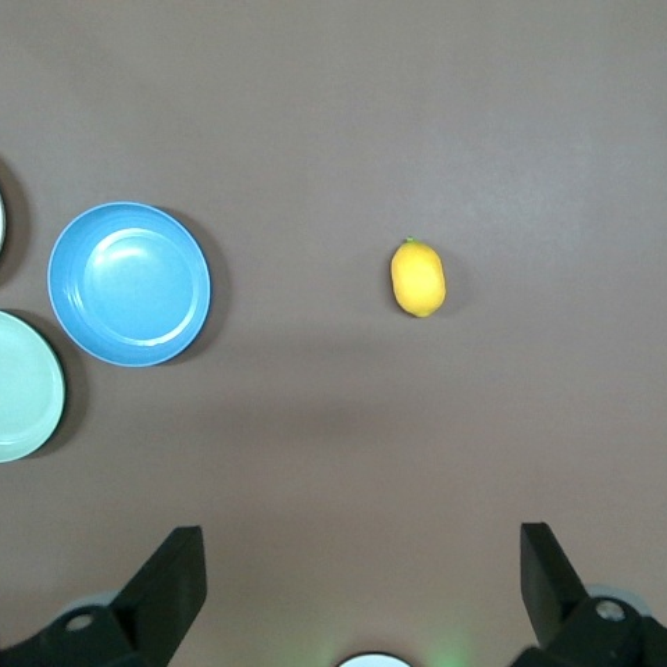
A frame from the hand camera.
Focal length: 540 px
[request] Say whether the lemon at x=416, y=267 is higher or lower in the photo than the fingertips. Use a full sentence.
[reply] In the photo, the lemon at x=416, y=267 appears higher than the fingertips.
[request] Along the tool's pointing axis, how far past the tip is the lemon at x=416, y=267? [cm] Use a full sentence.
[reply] Projected onto the approach axis, the distance from the fingertips to the lemon at x=416, y=267 comes to 44.0 centimetres.
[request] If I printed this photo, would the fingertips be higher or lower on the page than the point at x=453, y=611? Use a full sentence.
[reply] In the photo, the fingertips appear higher than the point at x=453, y=611.
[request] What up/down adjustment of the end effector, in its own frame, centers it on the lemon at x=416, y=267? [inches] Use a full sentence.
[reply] In the tool frame, the vertical correction needed to align with the lemon at x=416, y=267 is 3.3 inches up.
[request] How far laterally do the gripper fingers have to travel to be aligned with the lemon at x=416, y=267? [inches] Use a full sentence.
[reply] The sideways correction needed to align the end effector with the lemon at x=416, y=267 is 1.3 inches to the right.
